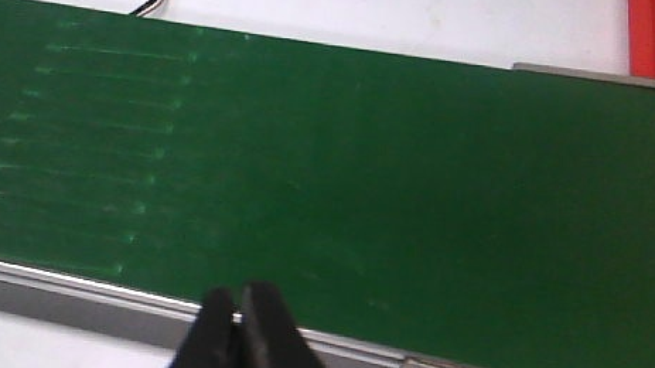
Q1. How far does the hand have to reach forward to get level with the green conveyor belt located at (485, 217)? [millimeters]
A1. 170 millimeters.

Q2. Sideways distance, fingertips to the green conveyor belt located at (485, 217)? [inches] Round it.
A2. Right by 4 inches.

